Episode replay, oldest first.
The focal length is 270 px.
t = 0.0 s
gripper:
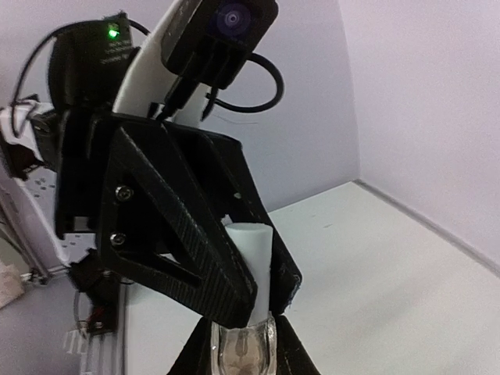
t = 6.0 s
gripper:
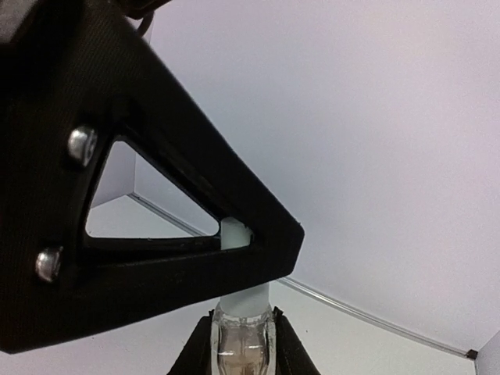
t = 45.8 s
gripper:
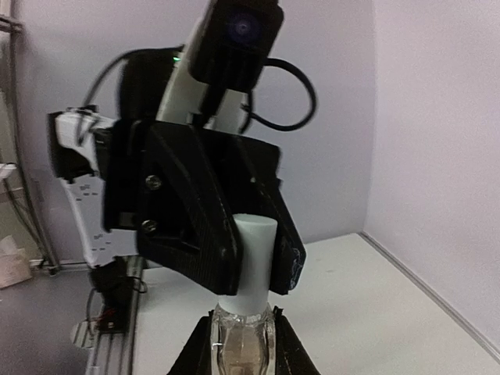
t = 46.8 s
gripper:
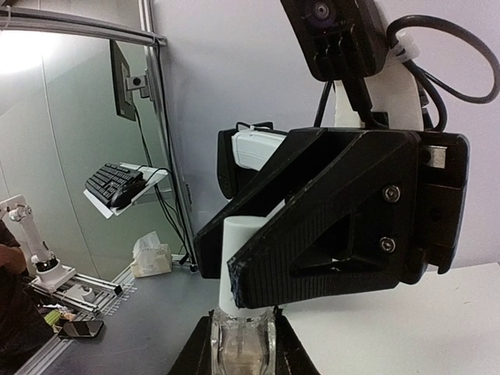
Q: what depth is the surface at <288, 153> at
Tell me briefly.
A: Depth: 11.0 cm.
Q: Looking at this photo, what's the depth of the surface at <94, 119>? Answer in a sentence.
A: That's 100.6 cm.
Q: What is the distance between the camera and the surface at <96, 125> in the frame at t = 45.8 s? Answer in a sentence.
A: I'd estimate 28.5 cm.
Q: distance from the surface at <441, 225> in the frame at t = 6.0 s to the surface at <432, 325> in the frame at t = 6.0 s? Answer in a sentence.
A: The distance is about 26.9 cm.
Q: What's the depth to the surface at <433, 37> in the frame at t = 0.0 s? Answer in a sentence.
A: It's roughly 39.5 cm from the lens.
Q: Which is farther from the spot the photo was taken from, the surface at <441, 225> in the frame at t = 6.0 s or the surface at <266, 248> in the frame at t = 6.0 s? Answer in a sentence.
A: The more distant is the surface at <441, 225> in the frame at t = 6.0 s.
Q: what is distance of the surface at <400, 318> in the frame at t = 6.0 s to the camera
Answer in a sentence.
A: Its depth is about 52.3 cm.
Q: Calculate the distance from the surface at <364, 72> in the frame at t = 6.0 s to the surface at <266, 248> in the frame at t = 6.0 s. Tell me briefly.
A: About 48.6 cm, straight-line.
